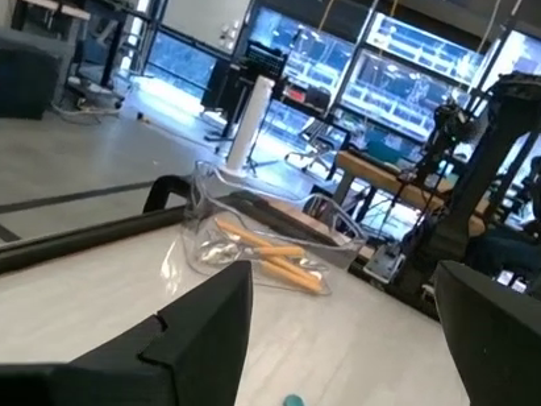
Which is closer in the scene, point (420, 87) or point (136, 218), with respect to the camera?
point (136, 218)

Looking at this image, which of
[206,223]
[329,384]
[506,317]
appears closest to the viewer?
[506,317]

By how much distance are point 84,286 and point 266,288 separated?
0.774 feet

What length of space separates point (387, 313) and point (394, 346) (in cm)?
8.6

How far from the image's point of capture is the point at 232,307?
0.279 ft

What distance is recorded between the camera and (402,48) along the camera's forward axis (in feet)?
13.668

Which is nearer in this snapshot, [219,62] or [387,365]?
[387,365]

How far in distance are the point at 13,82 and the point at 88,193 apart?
3.553ft

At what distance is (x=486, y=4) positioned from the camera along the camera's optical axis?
12.574 feet

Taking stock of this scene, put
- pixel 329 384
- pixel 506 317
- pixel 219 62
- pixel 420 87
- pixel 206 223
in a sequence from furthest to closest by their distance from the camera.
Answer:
1. pixel 219 62
2. pixel 420 87
3. pixel 206 223
4. pixel 329 384
5. pixel 506 317

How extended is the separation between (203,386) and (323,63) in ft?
15.201

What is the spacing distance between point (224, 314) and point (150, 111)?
4.560m

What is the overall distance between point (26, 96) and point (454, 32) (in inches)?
145.26

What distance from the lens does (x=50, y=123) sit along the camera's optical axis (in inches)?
130.10

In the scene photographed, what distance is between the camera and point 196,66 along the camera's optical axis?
4.823 metres

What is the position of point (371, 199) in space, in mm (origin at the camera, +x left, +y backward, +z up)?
(-650, -2689, 20)

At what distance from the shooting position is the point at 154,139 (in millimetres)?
3904

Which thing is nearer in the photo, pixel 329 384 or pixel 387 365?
pixel 329 384

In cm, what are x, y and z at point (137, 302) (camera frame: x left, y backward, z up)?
(14.2, -47.0, -10.7)

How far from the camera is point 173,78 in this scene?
4956mm

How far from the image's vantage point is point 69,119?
139.14 inches

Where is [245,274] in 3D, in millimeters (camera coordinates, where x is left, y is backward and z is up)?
(5, -97, -16)

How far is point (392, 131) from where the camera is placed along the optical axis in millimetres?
4243
